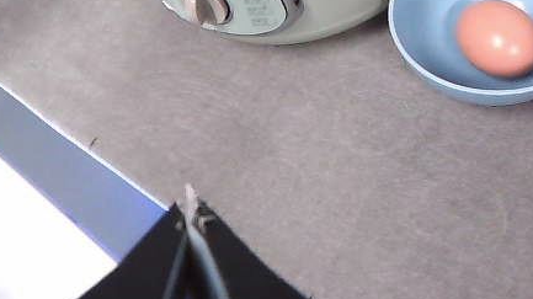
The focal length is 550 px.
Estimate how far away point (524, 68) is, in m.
0.338
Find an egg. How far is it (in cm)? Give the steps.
Position in the image: (496, 35)
Opposite edges: (483, 70), (515, 5)
Size in pixels = √((515 − 483)² + (70 − 5)²) = 72 px
True size ≈ 4.5 cm
Depth = focal length × true size / size in pixels = 550 × 4.5 / 72 = 34.4 cm
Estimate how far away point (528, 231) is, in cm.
31.9
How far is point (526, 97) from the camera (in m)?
0.317
